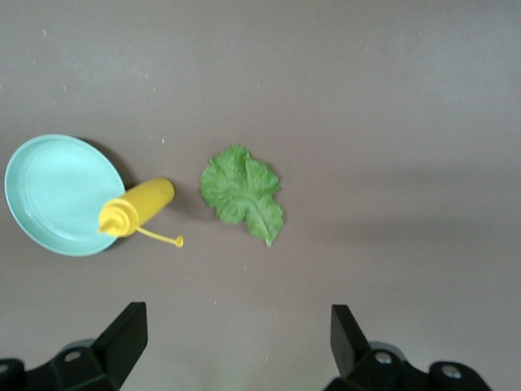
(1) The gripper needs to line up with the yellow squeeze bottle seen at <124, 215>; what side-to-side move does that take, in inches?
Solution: left by 6
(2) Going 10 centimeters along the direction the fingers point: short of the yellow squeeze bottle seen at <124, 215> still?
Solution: Yes
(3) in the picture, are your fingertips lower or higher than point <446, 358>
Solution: Higher
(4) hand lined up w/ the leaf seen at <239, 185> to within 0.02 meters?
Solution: No
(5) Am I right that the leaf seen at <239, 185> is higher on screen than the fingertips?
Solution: Yes
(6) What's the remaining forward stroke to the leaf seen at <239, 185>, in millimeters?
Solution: 331
